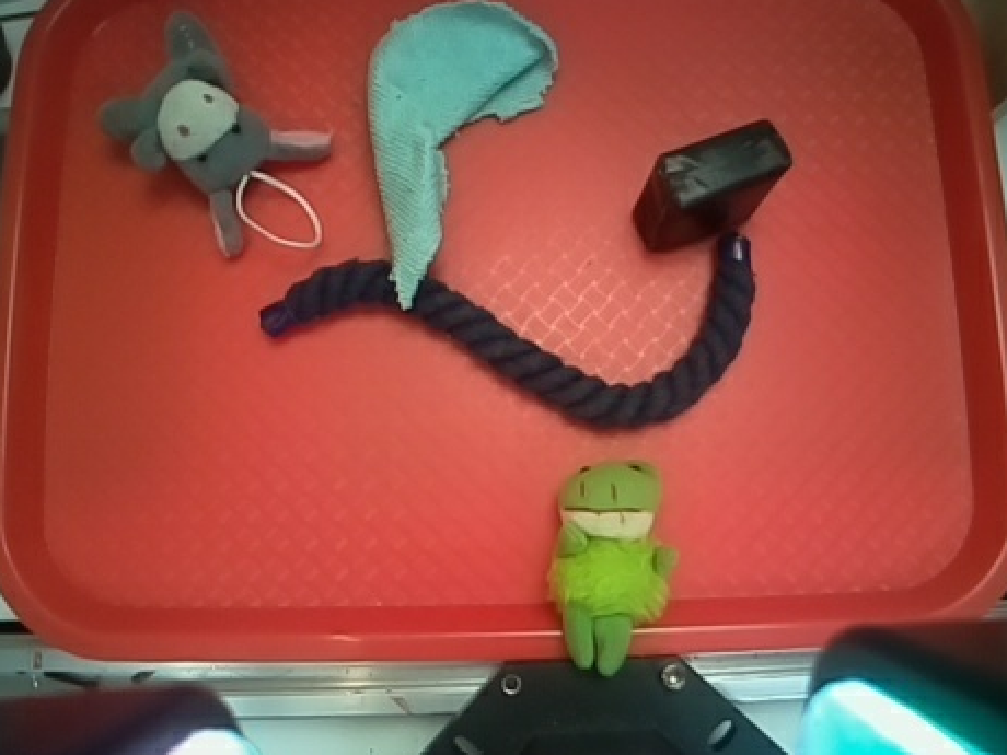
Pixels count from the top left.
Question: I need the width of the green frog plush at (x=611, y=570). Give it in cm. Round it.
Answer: Probably around 4 cm.

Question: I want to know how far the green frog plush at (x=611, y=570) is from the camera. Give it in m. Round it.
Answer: 0.25 m, roughly.

